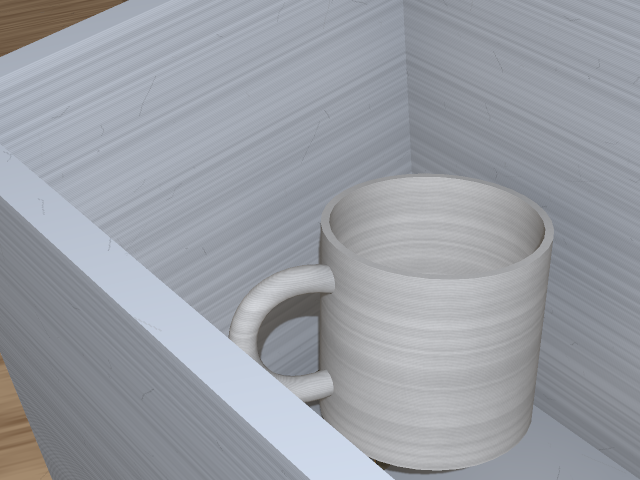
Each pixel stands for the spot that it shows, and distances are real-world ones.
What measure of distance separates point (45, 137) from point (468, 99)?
16.4cm

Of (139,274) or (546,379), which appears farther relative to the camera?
(546,379)

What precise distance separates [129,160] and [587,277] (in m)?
0.178

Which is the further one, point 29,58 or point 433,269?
point 433,269

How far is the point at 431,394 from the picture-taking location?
14.44 inches

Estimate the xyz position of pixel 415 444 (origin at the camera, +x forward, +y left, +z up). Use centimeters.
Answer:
(37.8, -3.3, -7.1)

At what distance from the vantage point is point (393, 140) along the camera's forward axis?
45.4 centimetres

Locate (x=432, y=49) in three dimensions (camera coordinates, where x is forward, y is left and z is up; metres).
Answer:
(0.420, -0.044, 0.074)

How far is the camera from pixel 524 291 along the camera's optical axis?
35.9cm

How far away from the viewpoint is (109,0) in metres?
0.837

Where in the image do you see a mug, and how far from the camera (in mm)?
[421,332], 356 mm

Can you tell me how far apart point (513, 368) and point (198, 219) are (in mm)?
126

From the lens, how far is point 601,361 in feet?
1.416

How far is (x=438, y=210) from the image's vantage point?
1.382ft

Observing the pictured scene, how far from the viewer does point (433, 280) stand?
0.346m

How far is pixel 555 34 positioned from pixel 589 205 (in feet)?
0.216

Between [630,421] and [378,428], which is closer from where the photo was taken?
[378,428]

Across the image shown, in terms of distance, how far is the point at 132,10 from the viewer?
0.345m
